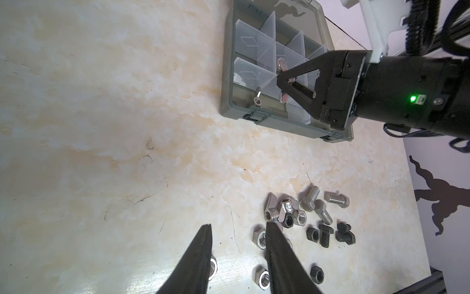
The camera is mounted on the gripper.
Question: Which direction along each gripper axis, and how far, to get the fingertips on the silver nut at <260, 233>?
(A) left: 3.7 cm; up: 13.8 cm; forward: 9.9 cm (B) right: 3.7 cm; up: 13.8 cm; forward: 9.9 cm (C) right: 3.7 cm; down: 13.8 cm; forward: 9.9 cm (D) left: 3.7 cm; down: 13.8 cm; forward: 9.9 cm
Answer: C

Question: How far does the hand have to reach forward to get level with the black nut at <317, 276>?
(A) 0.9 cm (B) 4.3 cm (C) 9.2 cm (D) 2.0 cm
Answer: C

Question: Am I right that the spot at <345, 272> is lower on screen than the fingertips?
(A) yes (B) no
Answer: A

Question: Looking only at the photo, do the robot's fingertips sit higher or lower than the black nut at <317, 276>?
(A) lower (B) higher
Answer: B

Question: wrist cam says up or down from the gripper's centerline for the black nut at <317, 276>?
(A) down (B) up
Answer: A

